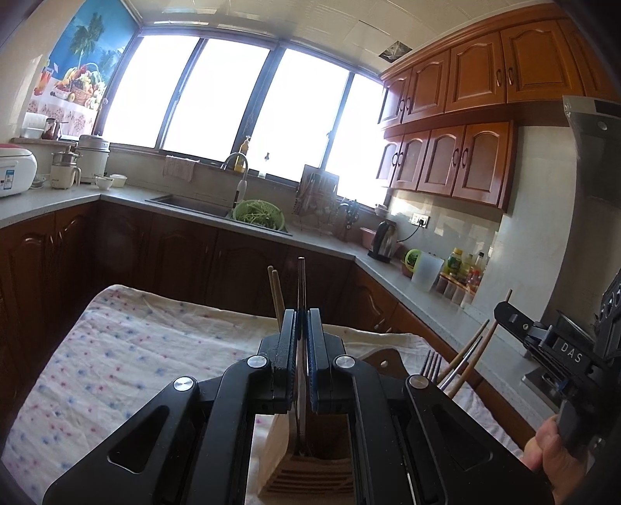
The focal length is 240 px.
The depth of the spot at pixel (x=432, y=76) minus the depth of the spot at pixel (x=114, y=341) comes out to 70.9 centimetres.
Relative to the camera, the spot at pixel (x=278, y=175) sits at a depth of 175.3 centimetres.
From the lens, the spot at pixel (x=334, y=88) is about 164.7 centimetres away.
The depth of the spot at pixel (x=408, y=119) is 121.9 centimetres.
